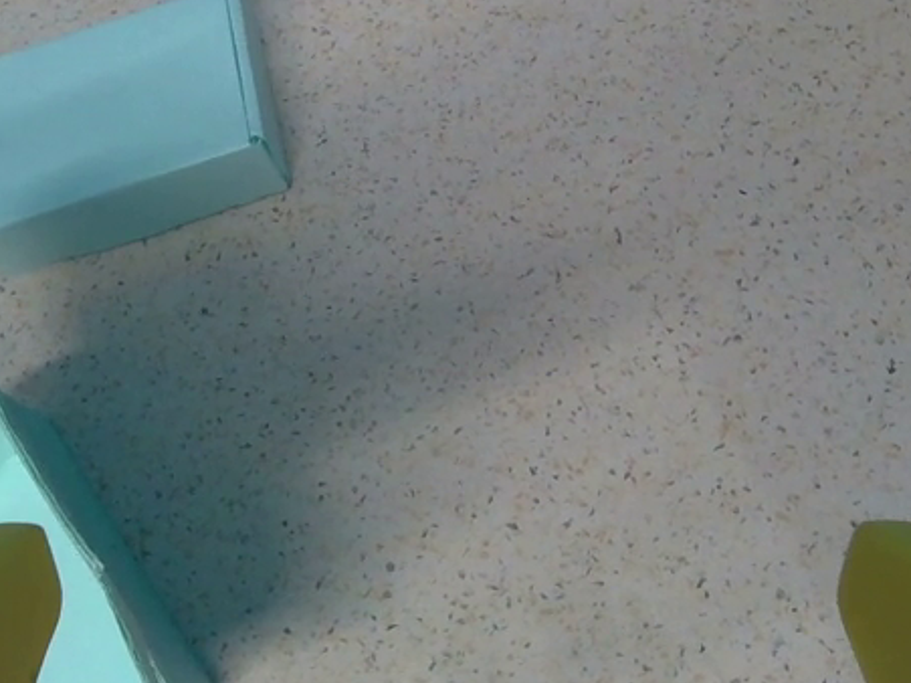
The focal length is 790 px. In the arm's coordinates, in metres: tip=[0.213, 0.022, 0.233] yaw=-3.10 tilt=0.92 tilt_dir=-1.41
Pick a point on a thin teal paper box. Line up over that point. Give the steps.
Thin teal paper box: at (116, 132)
Spot straight below the gripper: (541, 624)
Offset right in the image: about -0.179 m
Offset up in the image: about 0.210 m
Image right, in the arm's axes = (cos(yaw), sin(yaw)) = (cos(-3.10), sin(-3.10)) = (-0.999, -0.042)
Image up, in the arm's axes = (-sin(yaw), cos(yaw)) = (0.042, -0.999)
Move = offset right * image right + offset up * image up = -0.179 * (-0.999, -0.042) + 0.210 * (0.042, -0.999) = (0.188, -0.202) m
Target = tip + move = (0.213, 0.022) + (0.188, -0.202) = (0.401, -0.180) m
Distance to move = sqrt(0.188^2 + (-0.202)^2) = 0.276 m
Already lined up (within 0.02 m)? 0.276 >= 0.02, so no
